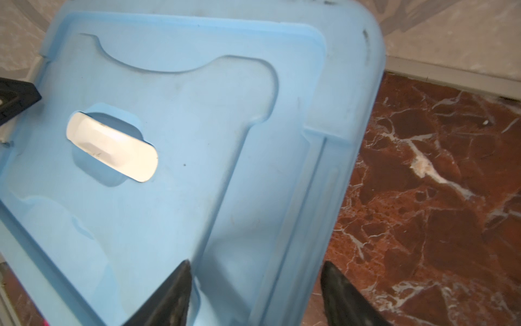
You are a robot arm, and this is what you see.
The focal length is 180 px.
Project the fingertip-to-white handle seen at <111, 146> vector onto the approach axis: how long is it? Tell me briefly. Approximately 6.9 cm.
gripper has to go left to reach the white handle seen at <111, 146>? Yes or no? Yes
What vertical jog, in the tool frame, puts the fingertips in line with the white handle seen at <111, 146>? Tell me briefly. Roughly 3.7 cm up.
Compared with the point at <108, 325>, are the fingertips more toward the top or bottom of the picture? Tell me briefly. The fingertips are nearer the top of the picture than the point at <108, 325>.
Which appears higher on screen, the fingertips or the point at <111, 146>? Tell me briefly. The point at <111, 146> is higher in the image.
